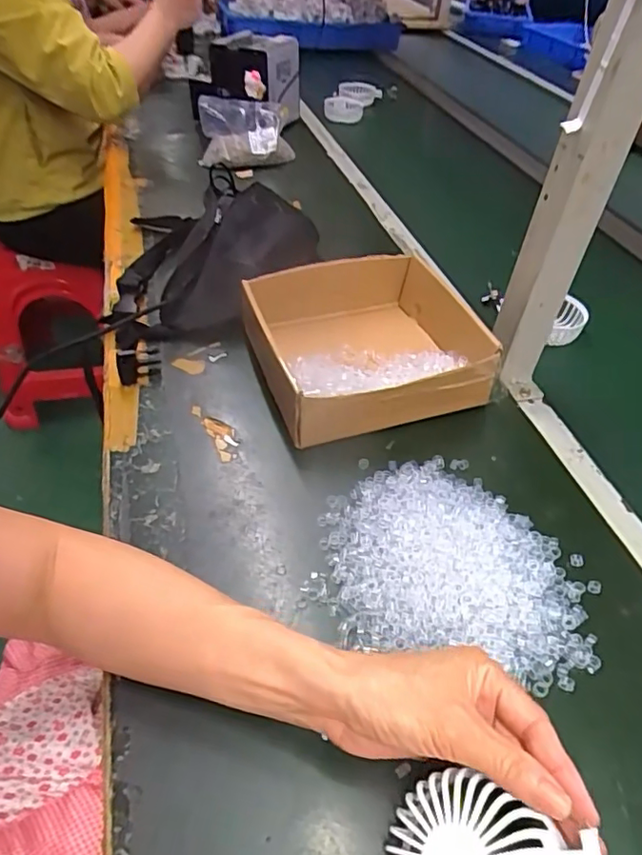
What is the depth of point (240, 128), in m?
0.961
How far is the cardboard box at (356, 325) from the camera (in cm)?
58.7
